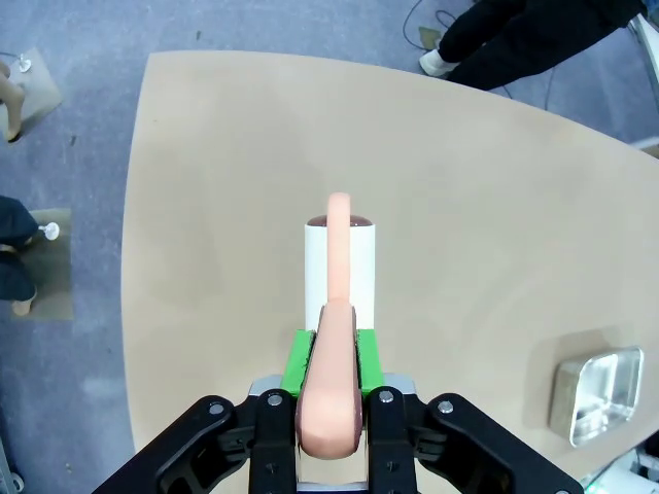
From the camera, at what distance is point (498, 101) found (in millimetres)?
449

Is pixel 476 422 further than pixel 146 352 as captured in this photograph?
No

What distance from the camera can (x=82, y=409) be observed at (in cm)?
102.1

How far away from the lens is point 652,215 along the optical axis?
539mm

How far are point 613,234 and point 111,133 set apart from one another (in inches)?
55.09

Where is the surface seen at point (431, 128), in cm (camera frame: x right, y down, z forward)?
(12.3, -14.8, 41.8)

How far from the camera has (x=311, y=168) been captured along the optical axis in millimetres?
379

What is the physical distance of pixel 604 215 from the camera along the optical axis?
49.0 centimetres

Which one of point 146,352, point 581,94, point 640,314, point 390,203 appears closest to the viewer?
point 146,352

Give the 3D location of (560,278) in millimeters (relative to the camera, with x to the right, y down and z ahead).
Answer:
(323, 36, 453)

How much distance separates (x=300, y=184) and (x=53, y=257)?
3.658ft

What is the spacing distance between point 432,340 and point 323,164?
0.740ft

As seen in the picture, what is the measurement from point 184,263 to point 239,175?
103 mm

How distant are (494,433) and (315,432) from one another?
0.055m

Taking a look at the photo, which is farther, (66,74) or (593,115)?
(593,115)

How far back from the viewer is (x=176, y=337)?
0.337m

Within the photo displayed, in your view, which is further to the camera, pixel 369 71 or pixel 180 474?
pixel 369 71

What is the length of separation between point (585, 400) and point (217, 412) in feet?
1.928

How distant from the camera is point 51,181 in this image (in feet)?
3.353

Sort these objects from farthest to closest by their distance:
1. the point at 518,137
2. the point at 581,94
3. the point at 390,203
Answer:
the point at 581,94, the point at 518,137, the point at 390,203

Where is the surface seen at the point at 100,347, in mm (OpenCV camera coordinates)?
(-757, 314, 1054)

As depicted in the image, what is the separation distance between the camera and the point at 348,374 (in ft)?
0.420

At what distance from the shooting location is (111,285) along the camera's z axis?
107.4 cm
